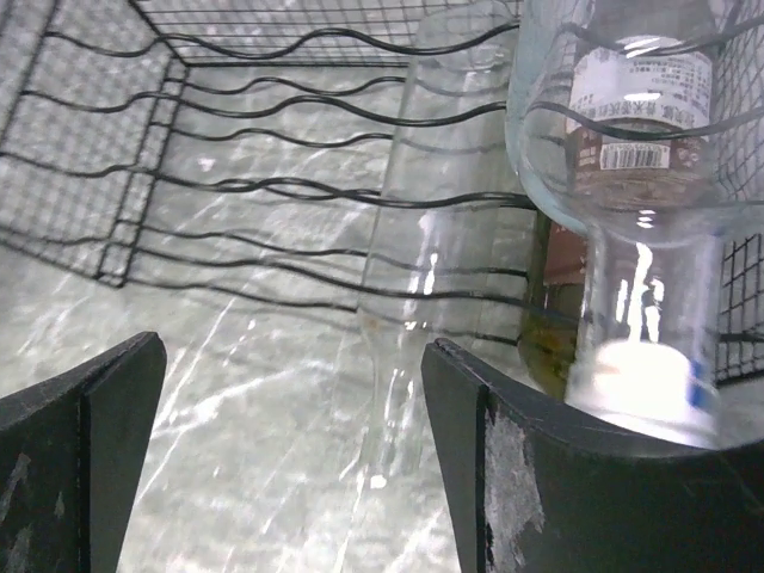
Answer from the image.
remaining gripper advance to the rack at (158, 110) in inches? approx. 12.1 inches
how far do the fingers have to go forward to get to the bottle at (555, 287)
Use inches. approx. 2.8 inches
Relative to where the hand is now, is the rack at (158, 110) left or right? left
